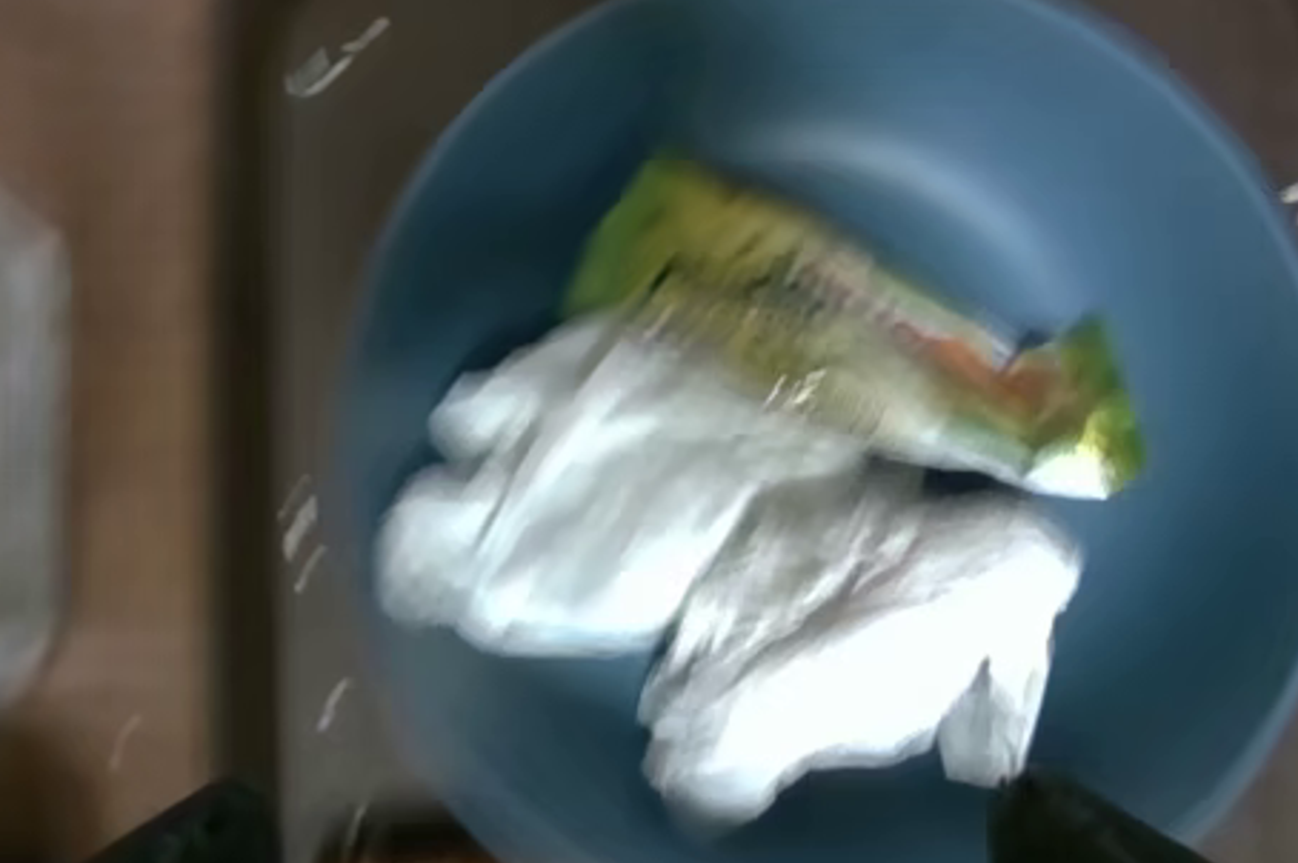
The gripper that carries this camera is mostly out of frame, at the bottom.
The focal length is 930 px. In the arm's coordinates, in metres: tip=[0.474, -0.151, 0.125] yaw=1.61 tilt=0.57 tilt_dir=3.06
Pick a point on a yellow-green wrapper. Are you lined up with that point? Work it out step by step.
Yellow-green wrapper: at (739, 278)
Going straight down, the gripper lands at: (584, 700)
Gap right in the picture: about 0.030 m
Gap up in the picture: about 0.088 m
Picture right, in the arm's axes = (cos(yaw), sin(yaw)) = (cos(1.61), sin(1.61)) = (-0.039, 0.999)
Picture up, in the arm's axes = (-sin(yaw), cos(yaw)) = (-0.999, -0.039)
Move = gap right * picture right + gap up * picture up = 0.030 * (-0.039, 0.999) + 0.088 * (-0.999, -0.039) = (-0.089, 0.027) m
New position = tip + move = (0.474, -0.151) + (-0.089, 0.027) = (0.385, -0.124) m
Distance to move = sqrt((-0.089)^2 + 0.027^2) = 0.093 m
Lined up (within 0.02 m)? 0.093 >= 0.02, so no
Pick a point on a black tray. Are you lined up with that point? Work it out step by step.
Black tray: at (364, 52)
Going straight down, the gripper lands at: (584, 700)
Gap right in the picture: about -0.056 m
Gap up in the picture: about 0.155 m
Picture right, in the arm's axes = (cos(yaw), sin(yaw)) = (cos(1.61), sin(1.61)) = (-0.039, 0.999)
Picture up, in the arm's axes = (-sin(yaw), cos(yaw)) = (-0.999, -0.039)
Move = gap right * picture right + gap up * picture up = -0.056 * (-0.039, 0.999) + 0.155 * (-0.999, -0.039) = (-0.153, -0.062) m
New position = tip + move = (0.474, -0.151) + (-0.153, -0.062) = (0.321, -0.213) m
Distance to move = sqrt((-0.153)^2 + (-0.062)^2) = 0.165 m
Lined up (within 0.02 m)? 0.165 >= 0.02, so no
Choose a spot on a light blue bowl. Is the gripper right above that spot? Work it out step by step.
Light blue bowl: at (936, 104)
Going straight down, the gripper lands at: (584, 700)
Gap right in the picture: about 0.079 m
Gap up in the picture: about 0.135 m
Picture right, in the arm's axes = (cos(yaw), sin(yaw)) = (cos(1.61), sin(1.61)) = (-0.039, 0.999)
Picture up, in the arm's axes = (-sin(yaw), cos(yaw)) = (-0.999, -0.039)
Move = gap right * picture right + gap up * picture up = 0.079 * (-0.039, 0.999) + 0.135 * (-0.999, -0.039) = (-0.138, 0.074) m
New position = tip + move = (0.474, -0.151) + (-0.138, 0.074) = (0.336, -0.077) m
Distance to move = sqrt((-0.138)^2 + 0.074^2) = 0.157 m
Lined up (within 0.02 m)? 0.157 >= 0.02, so no
